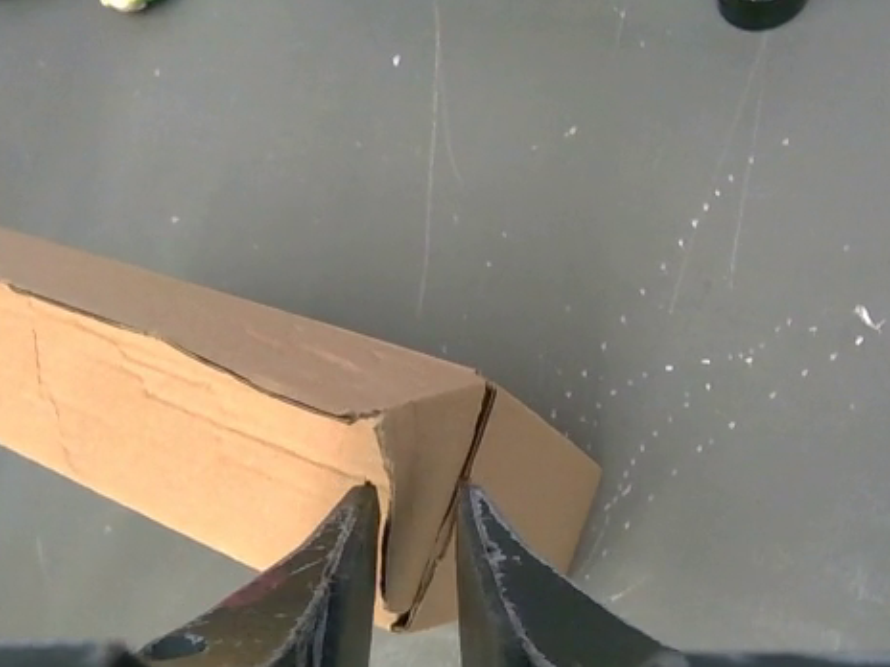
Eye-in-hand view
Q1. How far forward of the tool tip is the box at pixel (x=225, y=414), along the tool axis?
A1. 35 millimetres

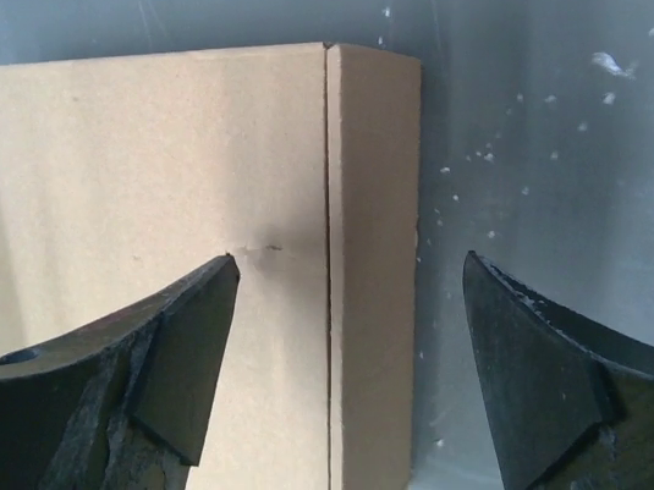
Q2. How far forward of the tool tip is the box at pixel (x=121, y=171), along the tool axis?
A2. 44 millimetres

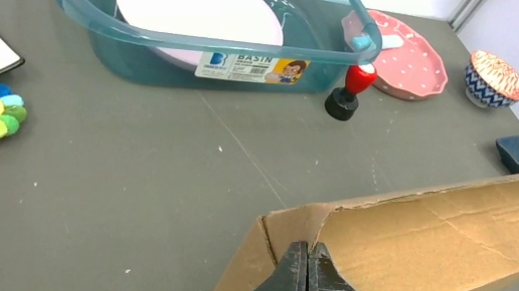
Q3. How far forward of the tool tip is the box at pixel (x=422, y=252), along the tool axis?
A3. 34 millimetres

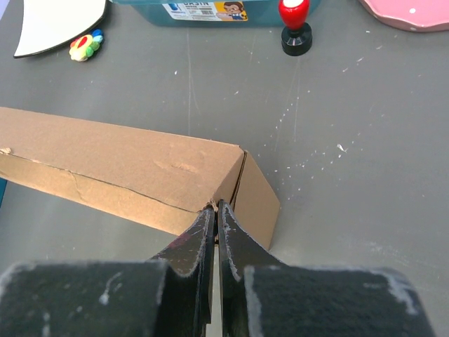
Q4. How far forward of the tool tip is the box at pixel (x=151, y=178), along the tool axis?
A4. 18 millimetres

